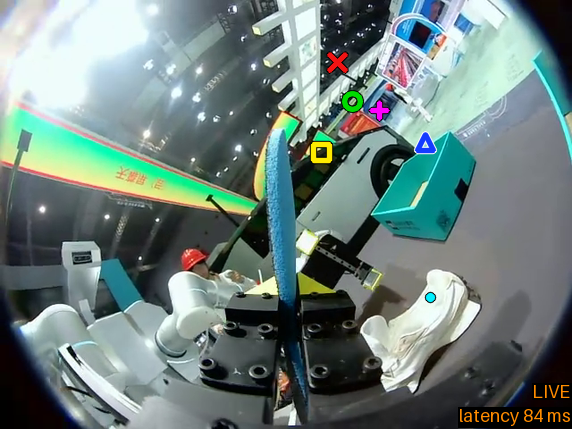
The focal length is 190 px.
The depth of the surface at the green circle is 6.79 metres.
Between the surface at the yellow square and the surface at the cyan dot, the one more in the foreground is the surface at the cyan dot.
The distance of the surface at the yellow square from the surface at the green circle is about 5.77 metres.
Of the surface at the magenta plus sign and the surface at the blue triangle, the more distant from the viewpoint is the surface at the magenta plus sign.
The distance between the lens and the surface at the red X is 6.43 metres.
